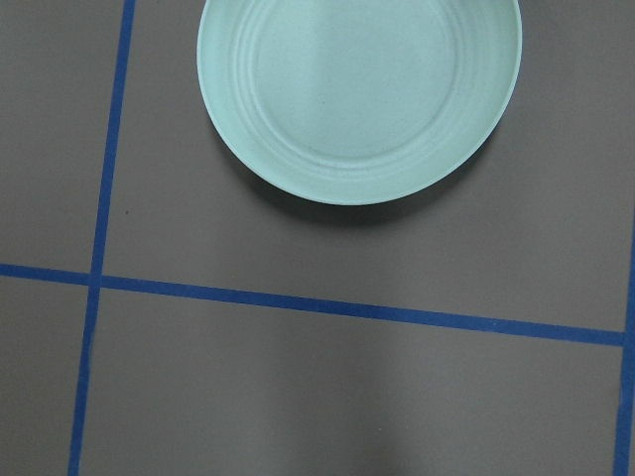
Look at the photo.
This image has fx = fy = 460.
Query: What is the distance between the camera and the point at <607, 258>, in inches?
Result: 12.7 inches
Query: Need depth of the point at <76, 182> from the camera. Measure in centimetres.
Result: 37.9 centimetres
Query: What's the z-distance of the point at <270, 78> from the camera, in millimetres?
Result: 354 millimetres
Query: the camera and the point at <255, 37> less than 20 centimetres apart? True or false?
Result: False
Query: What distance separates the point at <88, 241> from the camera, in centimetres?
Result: 37.5 centimetres
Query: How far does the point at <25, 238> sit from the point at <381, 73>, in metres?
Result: 0.321 metres
